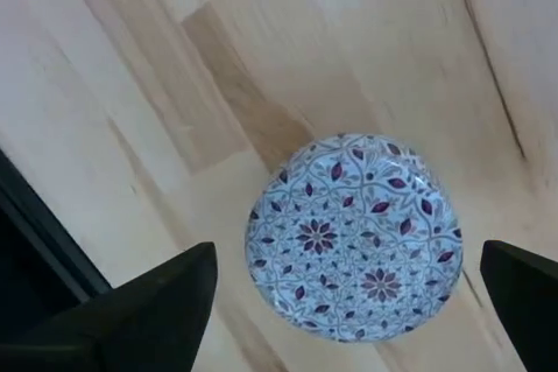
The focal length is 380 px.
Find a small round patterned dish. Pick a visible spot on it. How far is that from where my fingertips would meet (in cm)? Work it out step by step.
Where the fingertips would meet: pixel (359, 262), depth ≈ 10.9 cm
Small round patterned dish: pixel (353, 233), depth ≈ 9.8 cm
Forward = object depth − fingertip depth = 9.8 − 10.9 = -1.1 cm
Right of the fingertips ≈ -0.3 cm
Down from the fingertips ≈ -0.9 cm
Total distance = √(forward² + right² + down²) = √((-1.1)² + (-0.3)² + (-0.9)²) = 1.5 cm
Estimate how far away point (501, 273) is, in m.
0.10
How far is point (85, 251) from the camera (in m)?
0.17
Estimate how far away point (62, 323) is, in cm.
6.2
